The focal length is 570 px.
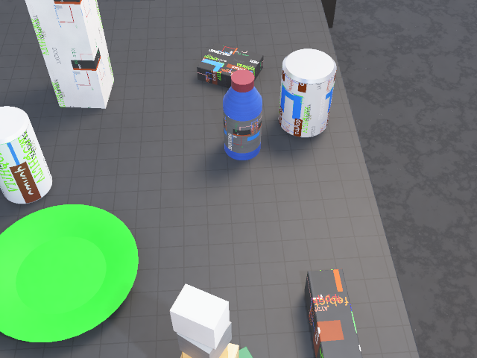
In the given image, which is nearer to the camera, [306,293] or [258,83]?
[306,293]

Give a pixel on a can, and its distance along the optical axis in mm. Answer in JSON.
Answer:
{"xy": [306, 92], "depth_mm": 772}

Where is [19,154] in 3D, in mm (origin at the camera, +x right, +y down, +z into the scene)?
(-267, -29, 697)

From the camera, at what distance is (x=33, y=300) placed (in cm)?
66.8

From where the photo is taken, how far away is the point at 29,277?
2.258ft

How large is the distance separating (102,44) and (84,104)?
0.097m

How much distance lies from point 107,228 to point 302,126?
30.8 cm

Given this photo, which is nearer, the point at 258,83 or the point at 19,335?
the point at 19,335

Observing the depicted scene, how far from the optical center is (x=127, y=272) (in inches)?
26.76

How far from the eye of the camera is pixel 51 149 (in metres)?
0.829

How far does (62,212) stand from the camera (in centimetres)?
73.6

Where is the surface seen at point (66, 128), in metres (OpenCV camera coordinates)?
(-0.257, -0.075, 0.856)

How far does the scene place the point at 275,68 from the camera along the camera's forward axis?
0.945 meters

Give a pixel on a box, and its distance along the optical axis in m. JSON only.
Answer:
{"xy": [226, 63], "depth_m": 0.912}

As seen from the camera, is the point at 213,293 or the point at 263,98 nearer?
the point at 213,293

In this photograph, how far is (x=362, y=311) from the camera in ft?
2.176

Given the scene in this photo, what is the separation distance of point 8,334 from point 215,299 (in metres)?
0.293

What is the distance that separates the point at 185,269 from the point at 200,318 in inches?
9.79

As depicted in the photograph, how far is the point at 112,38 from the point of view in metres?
0.999
